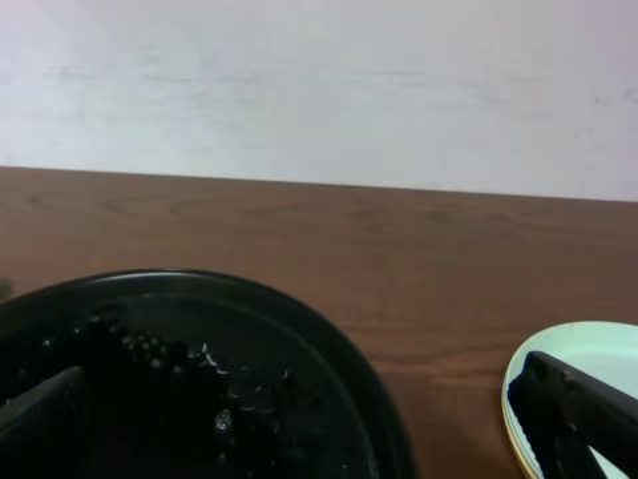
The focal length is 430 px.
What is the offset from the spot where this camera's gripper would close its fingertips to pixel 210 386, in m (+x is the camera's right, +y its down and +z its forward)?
(-0.069, 0.067, 0.198)

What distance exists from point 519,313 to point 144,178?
51.0cm

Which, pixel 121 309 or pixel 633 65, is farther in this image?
pixel 633 65

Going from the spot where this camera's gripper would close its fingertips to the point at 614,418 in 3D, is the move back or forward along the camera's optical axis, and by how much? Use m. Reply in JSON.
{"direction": "back", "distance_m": 0.026}

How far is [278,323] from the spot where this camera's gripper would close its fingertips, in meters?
0.253

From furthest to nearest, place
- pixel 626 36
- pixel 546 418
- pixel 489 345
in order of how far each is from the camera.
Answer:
pixel 626 36, pixel 489 345, pixel 546 418

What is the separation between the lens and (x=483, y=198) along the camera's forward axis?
56.0cm

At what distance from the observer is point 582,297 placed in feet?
1.298

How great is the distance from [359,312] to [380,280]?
0.050 m

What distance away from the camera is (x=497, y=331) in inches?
13.77

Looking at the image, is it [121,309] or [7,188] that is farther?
[7,188]

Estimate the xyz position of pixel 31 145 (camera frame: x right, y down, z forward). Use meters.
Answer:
(-0.446, -0.145, 0.638)

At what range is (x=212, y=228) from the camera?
19.31 inches

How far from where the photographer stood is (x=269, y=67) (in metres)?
0.551

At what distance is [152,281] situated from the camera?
1.212 ft

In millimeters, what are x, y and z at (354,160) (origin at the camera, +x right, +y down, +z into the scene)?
(48, -110, 603)

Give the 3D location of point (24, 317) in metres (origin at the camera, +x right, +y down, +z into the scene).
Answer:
(-0.233, 0.062, 0.326)

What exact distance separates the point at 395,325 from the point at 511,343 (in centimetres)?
8.7

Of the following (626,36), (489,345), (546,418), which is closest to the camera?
(546,418)

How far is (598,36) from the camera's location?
50.4 cm

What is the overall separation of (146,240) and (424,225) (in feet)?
1.021

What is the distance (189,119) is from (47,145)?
0.241m

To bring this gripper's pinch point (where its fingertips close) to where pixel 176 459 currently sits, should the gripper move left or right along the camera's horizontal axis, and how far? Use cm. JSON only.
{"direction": "left", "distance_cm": 7.8}

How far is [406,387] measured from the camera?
302mm

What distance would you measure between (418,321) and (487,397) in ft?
0.264

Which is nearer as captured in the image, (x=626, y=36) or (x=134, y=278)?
(x=134, y=278)

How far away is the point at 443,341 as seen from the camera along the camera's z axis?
1.116 feet
